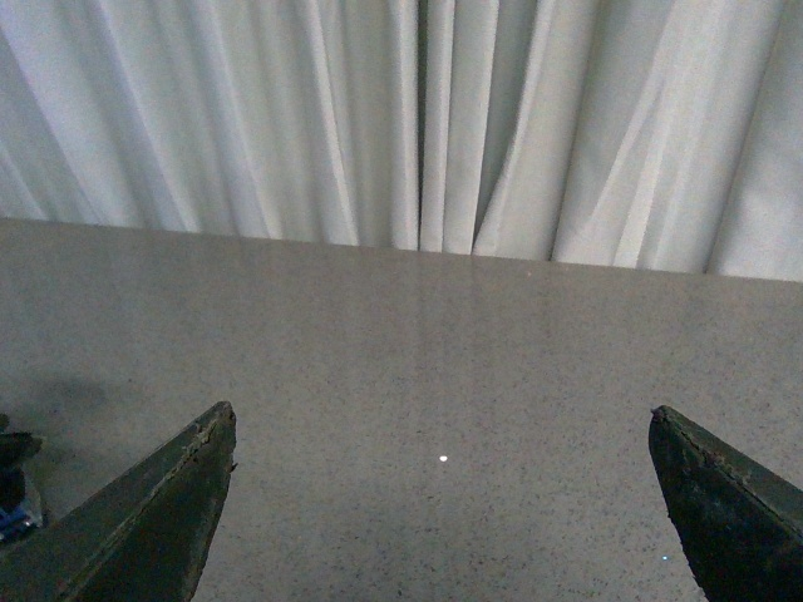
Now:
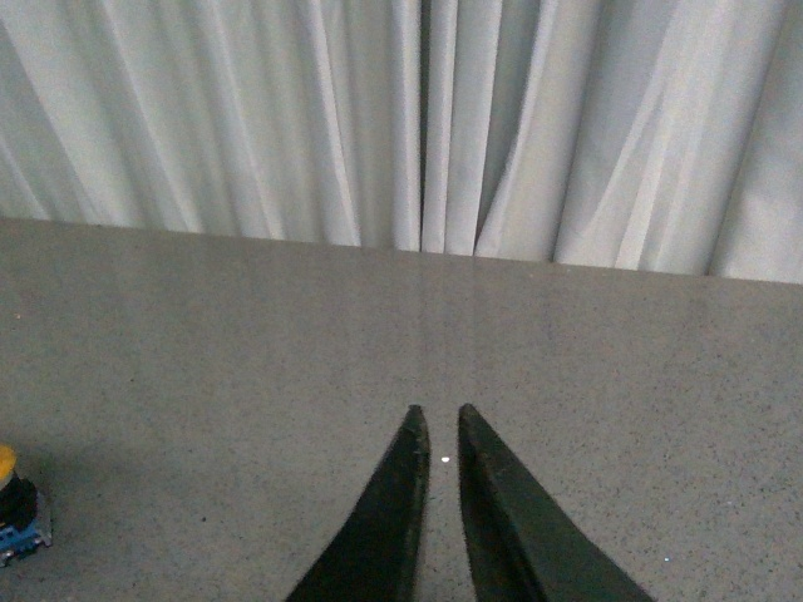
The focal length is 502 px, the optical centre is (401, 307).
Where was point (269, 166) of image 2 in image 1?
[266, 165]
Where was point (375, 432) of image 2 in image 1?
[373, 431]
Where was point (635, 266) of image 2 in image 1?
[634, 264]
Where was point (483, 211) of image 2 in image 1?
[481, 209]
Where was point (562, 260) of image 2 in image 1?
[561, 258]
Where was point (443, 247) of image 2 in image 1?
[441, 246]
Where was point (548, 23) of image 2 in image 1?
[546, 20]
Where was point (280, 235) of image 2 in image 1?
[278, 234]
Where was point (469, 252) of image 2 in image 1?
[468, 251]
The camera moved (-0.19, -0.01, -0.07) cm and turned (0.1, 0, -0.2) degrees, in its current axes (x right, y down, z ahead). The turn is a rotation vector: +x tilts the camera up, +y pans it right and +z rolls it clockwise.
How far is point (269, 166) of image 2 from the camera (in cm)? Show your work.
Match in image 1: (266, 165)
Lens distortion: small
Corrected for the turn = (266, 165) rotated by (-0.1, 0, 0.2) degrees = (267, 165)
Disparity in x = 267 - 269 = -2 px, too small to triangulate
Depth ≈ 69.6 cm
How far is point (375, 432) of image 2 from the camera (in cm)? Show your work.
Match in image 1: (373, 431)
Lens distortion: small
Corrected for the turn = (373, 431) rotated by (-0.1, 0, 0.2) degrees = (373, 432)
Disparity in x = 373 - 375 = -2 px, too small to triangulate
Depth ≈ 40.6 cm
